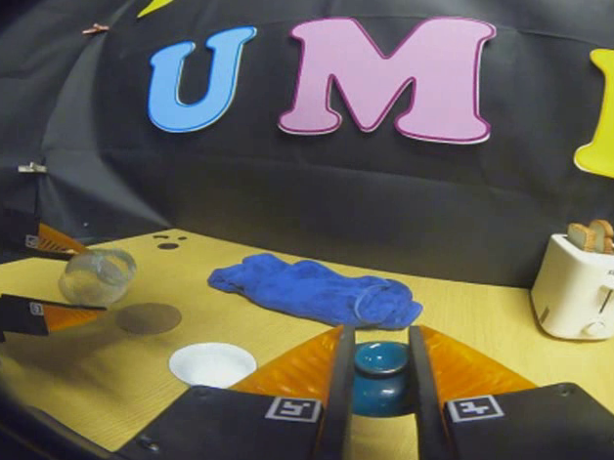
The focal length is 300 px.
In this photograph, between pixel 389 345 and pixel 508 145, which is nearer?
pixel 389 345

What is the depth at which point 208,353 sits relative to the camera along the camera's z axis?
27.3 centimetres

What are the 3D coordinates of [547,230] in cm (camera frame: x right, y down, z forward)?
(42.0, 0.1, 39.8)

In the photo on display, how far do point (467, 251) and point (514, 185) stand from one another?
0.550 feet

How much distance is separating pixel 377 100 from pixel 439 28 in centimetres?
19.0

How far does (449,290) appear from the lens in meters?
0.497

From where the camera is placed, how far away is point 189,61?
542 mm

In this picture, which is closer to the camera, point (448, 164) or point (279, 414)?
point (279, 414)

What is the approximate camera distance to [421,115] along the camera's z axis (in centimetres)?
41.9

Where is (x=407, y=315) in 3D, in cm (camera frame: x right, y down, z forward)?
(13.9, 14.2, 39.4)

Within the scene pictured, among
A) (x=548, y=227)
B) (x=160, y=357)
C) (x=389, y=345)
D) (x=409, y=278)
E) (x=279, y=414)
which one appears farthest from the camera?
(x=409, y=278)

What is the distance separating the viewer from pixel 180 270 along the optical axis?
1.836ft

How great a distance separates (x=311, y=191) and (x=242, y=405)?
522 millimetres

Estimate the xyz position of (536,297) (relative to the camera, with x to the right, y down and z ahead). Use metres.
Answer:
(0.400, 0.142, 0.397)

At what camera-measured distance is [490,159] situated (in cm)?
40.1

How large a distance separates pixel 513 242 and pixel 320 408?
20.53 inches

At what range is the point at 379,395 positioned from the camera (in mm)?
98

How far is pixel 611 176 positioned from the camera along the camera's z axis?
29.4 cm

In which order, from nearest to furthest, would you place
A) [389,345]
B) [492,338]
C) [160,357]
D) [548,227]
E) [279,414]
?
[279,414] → [389,345] → [160,357] → [492,338] → [548,227]

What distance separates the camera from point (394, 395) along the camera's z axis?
0.097 m

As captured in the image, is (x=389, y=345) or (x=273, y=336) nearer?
(x=389, y=345)

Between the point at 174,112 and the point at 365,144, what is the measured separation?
48.8cm

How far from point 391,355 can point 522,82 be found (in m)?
0.492
